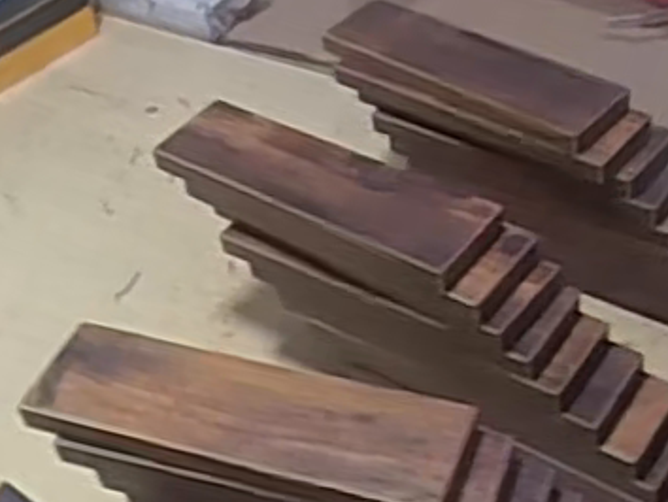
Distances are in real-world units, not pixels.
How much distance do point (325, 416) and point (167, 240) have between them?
1.328 feet

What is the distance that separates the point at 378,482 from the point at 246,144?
27.2 centimetres

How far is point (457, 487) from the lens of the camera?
52.4cm

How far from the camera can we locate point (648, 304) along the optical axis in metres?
0.786

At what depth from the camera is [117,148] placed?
104.3cm

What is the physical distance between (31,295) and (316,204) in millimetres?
325

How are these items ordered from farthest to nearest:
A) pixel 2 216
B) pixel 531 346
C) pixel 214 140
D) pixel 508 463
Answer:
pixel 2 216
pixel 214 140
pixel 531 346
pixel 508 463

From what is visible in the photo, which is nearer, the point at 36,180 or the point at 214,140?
the point at 214,140

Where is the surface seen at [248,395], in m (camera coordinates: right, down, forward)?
(-0.041, 0.070, 0.579)

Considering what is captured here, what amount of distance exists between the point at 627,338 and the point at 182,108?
47.6 cm

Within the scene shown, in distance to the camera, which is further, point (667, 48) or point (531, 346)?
point (667, 48)

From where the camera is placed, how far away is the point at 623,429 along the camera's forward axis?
2.112 ft

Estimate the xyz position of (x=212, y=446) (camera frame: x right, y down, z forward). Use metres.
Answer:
(-0.056, 0.090, 0.557)

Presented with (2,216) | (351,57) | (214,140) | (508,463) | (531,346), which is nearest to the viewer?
(508,463)

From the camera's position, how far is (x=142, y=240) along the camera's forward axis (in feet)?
3.085

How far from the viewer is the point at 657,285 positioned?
0.766 m

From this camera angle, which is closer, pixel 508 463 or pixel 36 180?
pixel 508 463

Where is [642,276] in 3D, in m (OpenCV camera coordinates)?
(0.200, 0.016, 0.764)

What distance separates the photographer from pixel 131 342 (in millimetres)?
615

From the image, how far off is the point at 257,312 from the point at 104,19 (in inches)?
18.64

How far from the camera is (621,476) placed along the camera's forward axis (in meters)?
0.648

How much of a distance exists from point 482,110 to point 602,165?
0.284ft

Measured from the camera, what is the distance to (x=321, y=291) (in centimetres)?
71.6
